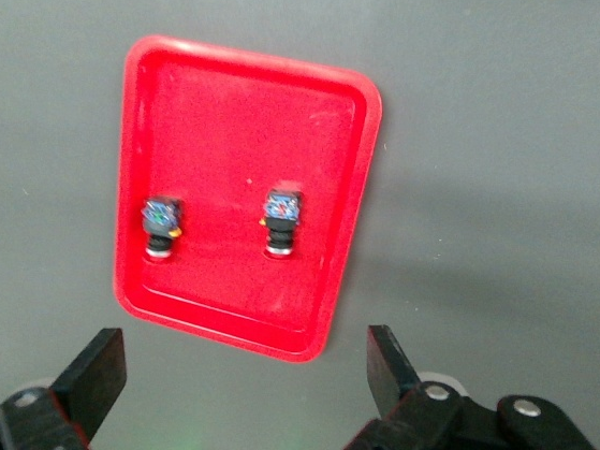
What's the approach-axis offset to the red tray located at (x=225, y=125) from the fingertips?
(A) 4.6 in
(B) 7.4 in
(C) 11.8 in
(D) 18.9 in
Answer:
C
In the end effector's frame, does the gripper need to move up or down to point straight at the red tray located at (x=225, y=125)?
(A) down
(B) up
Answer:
B
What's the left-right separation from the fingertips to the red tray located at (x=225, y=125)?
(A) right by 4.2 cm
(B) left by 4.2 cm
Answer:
B
